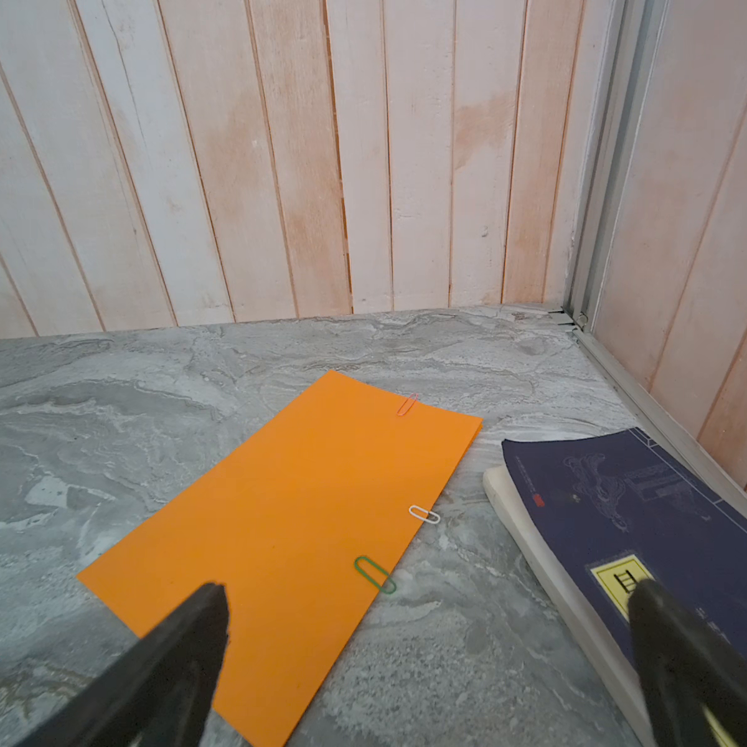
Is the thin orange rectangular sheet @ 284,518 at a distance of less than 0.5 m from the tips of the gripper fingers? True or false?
True
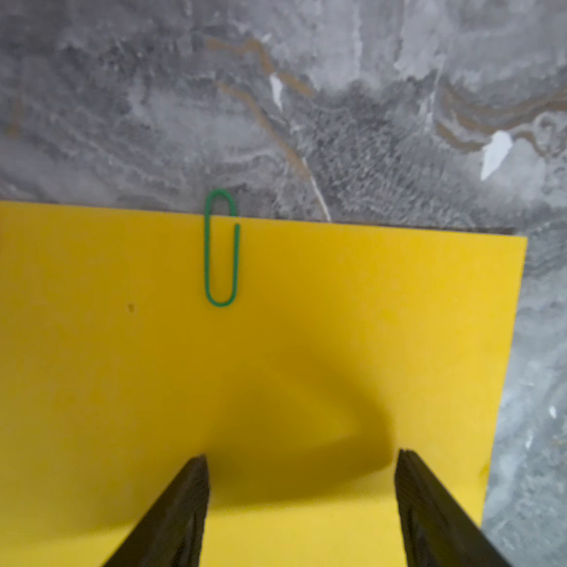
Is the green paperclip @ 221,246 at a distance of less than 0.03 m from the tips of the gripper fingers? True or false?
False
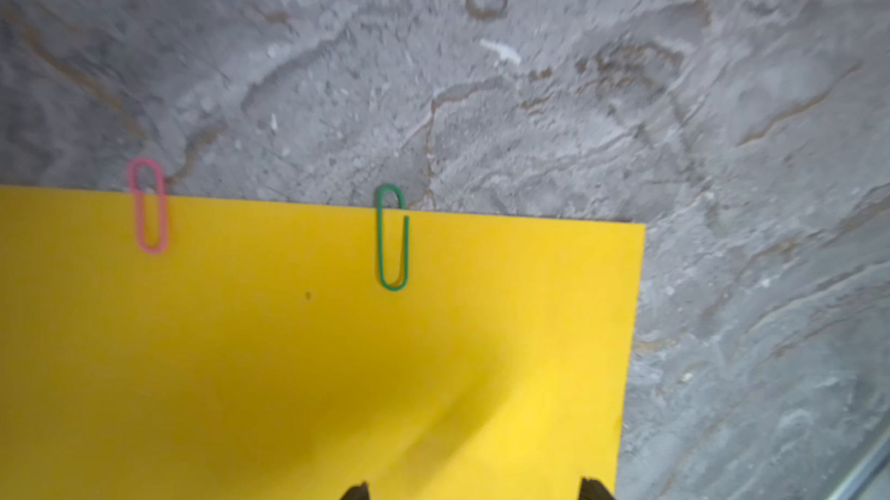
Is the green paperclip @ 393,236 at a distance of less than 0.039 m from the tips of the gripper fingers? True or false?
False
